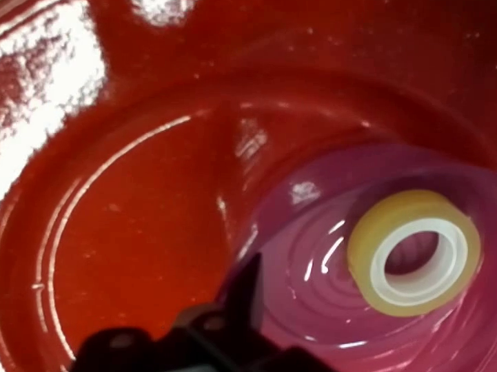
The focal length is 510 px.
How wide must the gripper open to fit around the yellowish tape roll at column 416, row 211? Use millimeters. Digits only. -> 44
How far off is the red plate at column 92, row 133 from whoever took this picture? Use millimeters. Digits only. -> 150
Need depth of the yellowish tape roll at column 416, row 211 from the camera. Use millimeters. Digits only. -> 164
